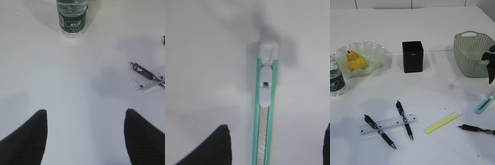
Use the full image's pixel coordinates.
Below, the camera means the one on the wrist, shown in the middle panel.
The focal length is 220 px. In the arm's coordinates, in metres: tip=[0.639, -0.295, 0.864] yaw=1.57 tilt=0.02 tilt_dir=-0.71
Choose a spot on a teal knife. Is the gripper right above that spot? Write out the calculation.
Teal knife: at (263, 120)
Spot straight below the gripper: (275, 85)
Error right in the image ≈ -0.009 m
Error up in the image ≈ -0.036 m
Image right, in the arm's axes = (cos(yaw), sin(yaw)) = (cos(1.57), sin(1.57)) = (0.001, 1.000)
Image up, in the arm's axes = (-sin(yaw), cos(yaw)) = (-1.000, 0.001)
Move = error right × image right + error up × image up = -0.009 × (0.001, 1.000) + (-0.036) × (-1.000, 0.001) = (0.036, -0.009) m
New position = tip + move = (0.639, -0.295) + (0.036, -0.009) = (0.675, -0.304) m
Length of the move = √(0.036² + (-0.009)²) = 0.037 m
Lined up (within 0.02 m)? 0.037 ≥ 0.02, so no
